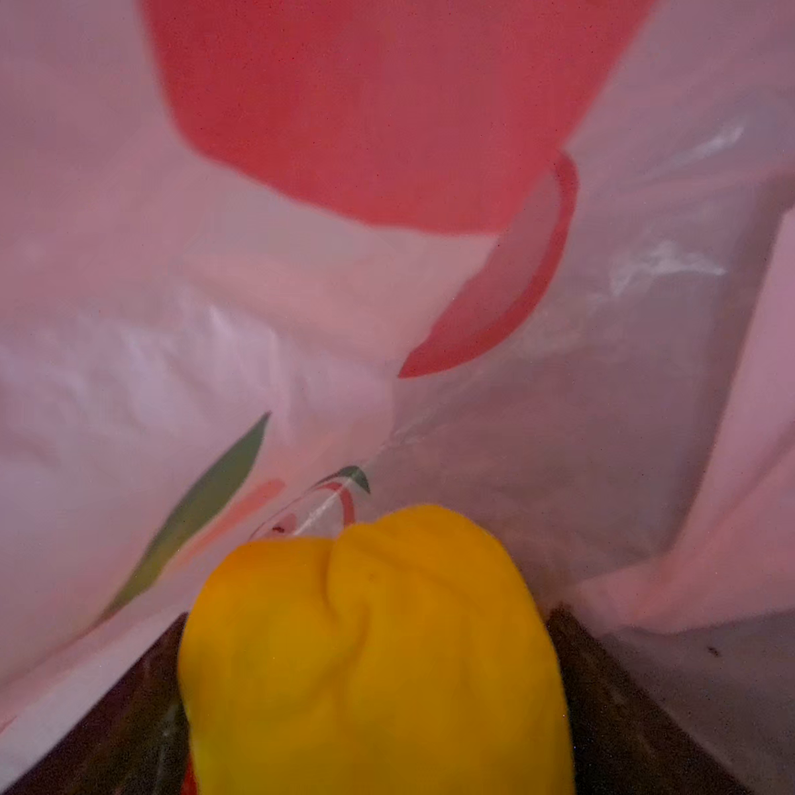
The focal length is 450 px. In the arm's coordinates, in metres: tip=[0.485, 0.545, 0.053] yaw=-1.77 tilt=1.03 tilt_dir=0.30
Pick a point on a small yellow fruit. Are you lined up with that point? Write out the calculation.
Small yellow fruit: pixel (371, 672)
Where the gripper would land if it went straight down: (361, 641)
Gap right in the picture: about 0.019 m
Gap up in the picture: about -0.001 m
Picture right, in the arm's axes = (cos(yaw), sin(yaw)) = (cos(-1.77), sin(-1.77)) = (-0.198, -0.980)
Picture up, in the arm's axes = (-sin(yaw), cos(yaw)) = (0.980, -0.198)
Move = gap right * picture right + gap up * picture up = 0.019 * (-0.198, -0.980) + (-0.001) * (0.980, -0.198) = (-0.005, -0.018) m
Target = tip + move = (0.485, 0.545) + (-0.005, -0.018) = (0.480, 0.527) m
Length of the move = sqrt((-0.005)^2 + (-0.018)^2) = 0.019 m
Lined up (within 0.02 m)? 0.019 < 0.02, so yes
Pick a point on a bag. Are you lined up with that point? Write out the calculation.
Bag: pixel (742, 473)
Where the gripper would land if it went straight down: (361, 641)
Gap right in the picture: about 0.071 m
Gap up in the picture: about 0.029 m
Picture right, in the arm's axes = (cos(yaw), sin(yaw)) = (cos(-1.77), sin(-1.77)) = (-0.198, -0.980)
Picture up, in the arm's axes = (-sin(yaw), cos(yaw)) = (0.980, -0.198)
Move = gap right * picture right + gap up * picture up = 0.071 * (-0.198, -0.980) + 0.029 * (0.980, -0.198) = (0.014, -0.075) m
Target = tip + move = (0.485, 0.545) + (0.014, -0.075) = (0.499, 0.470) m
Length of the move = sqrt(0.014^2 + (-0.075)^2) = 0.076 m
Lined up (within 0.02 m)? 0.076 >= 0.02, so no
